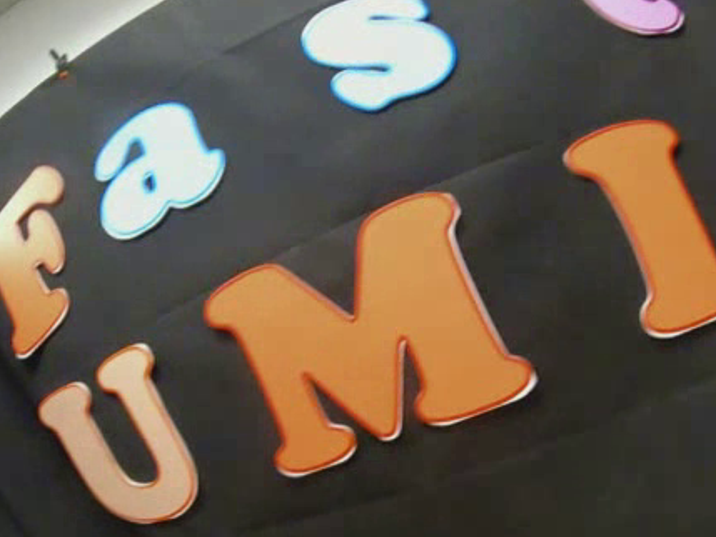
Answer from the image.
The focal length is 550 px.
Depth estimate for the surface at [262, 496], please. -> Roughly 68.9 centimetres from the viewpoint.
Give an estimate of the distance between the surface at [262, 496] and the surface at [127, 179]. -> The distance is about 59.6 centimetres.
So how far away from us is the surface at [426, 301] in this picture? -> It's roughly 65.9 centimetres from the lens.
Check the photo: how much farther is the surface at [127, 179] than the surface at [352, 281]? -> Looks like 11.3 centimetres.
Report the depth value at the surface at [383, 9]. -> Roughly 73.2 centimetres from the viewpoint.
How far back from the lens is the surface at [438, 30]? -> Somewhere near 70.6 centimetres.
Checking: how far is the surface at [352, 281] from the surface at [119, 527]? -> 66.3 centimetres or so.
